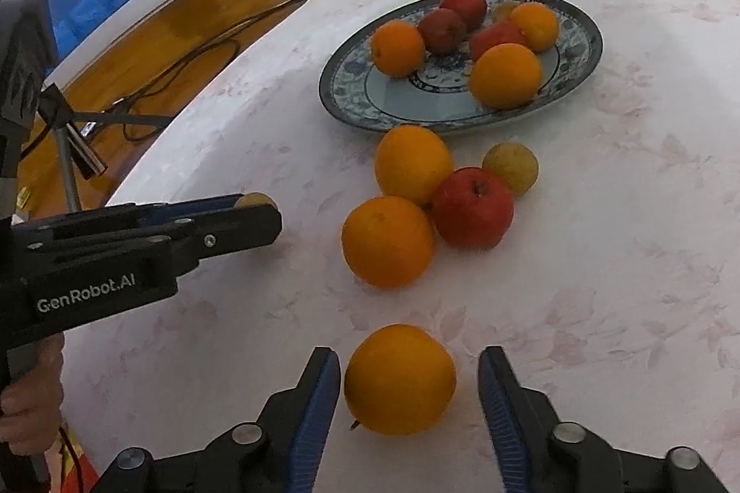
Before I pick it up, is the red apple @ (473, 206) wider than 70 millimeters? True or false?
False.
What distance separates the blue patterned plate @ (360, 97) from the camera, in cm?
23
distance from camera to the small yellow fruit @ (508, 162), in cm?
16
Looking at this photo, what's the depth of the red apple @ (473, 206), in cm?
14
